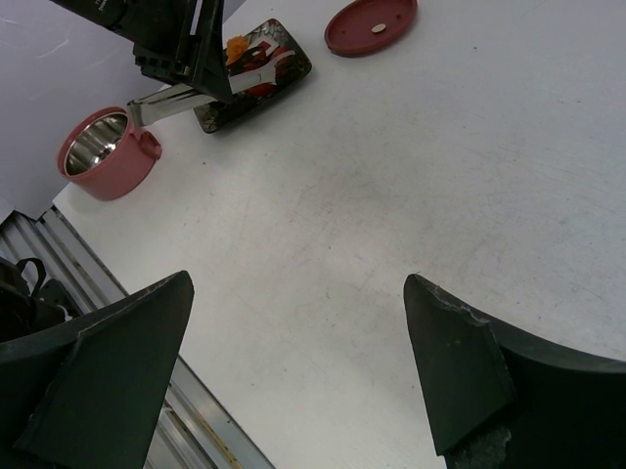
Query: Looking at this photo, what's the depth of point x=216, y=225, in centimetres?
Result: Roughly 51 cm.
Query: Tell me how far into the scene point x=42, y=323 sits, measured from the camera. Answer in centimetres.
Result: Close to 47 cm.
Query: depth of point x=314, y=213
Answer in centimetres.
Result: Approximately 46 cm.
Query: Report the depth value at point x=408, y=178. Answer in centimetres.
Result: Approximately 44 cm.
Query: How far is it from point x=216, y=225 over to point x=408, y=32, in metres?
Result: About 0.39 m, straight-line.
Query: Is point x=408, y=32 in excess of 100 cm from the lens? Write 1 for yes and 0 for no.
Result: 0
